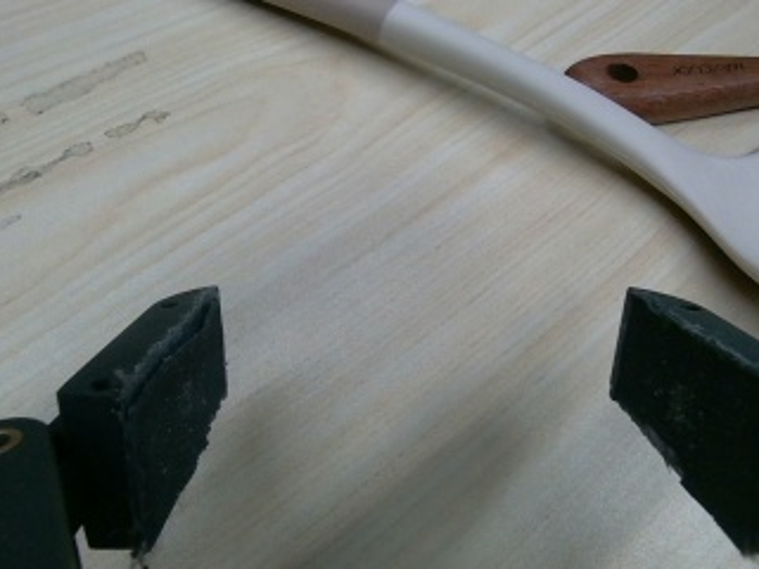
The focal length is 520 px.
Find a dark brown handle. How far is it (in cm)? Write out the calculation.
Position in the image: (672, 88)
Edge pixels: (722, 57), (723, 112)
Span in the image = √((723 − 722)² + (112 − 57)²) = 55 px
Physical span ≈ 1.7 cm
Depth = focal length × physical span ÷ span in the image = 520 × 1.7 ÷ 55 = 16.1 cm
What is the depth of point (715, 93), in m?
0.16
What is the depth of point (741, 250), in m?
0.14
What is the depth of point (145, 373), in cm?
6.7
